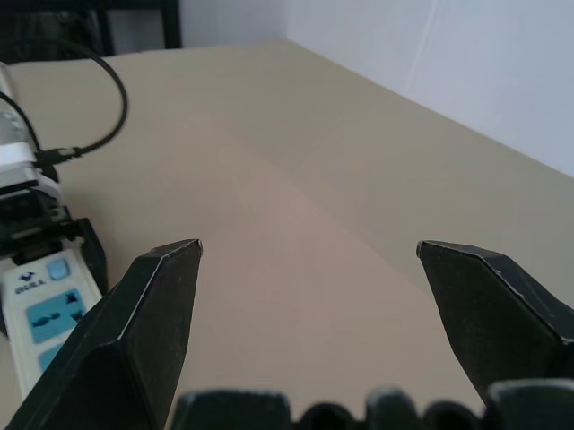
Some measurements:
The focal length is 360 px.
depth check: pixel (409, 112) vs pixel (531, 167), which is farther Answer: pixel (409, 112)
Are the camera and pixel (75, 353) separated by more than 3 centimetres? (Y/N) Answer: Y
Any idea how far pixel (425, 39) is from pixel (537, 42), in centimeters? Answer: 18.1
Which would the camera see as farther away: pixel (425, 39) or pixel (143, 409)? Answer: pixel (425, 39)
Work out which of pixel (350, 282) and pixel (537, 42) is closer to the camera. Answer: pixel (350, 282)
Distance, pixel (350, 282) to pixel (75, 353), in centimeters? Answer: 29.8
